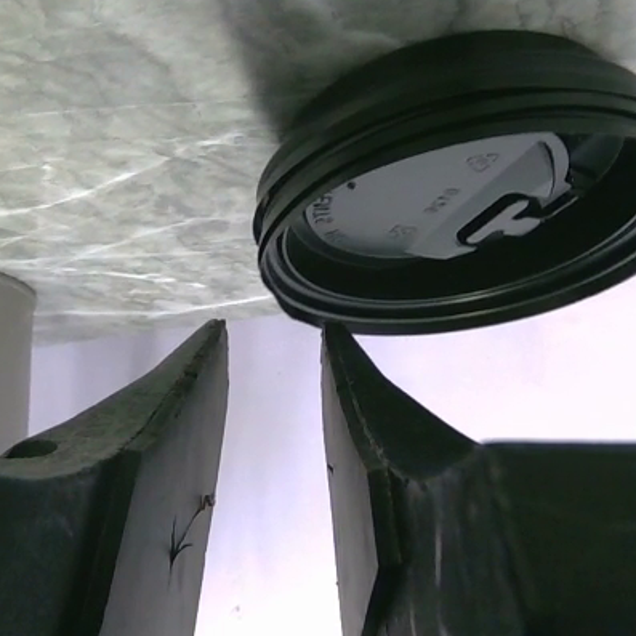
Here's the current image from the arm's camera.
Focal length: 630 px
Measured at the fingertips, my distance to the round black plastic lid at (479,178) is 59 millimeters.
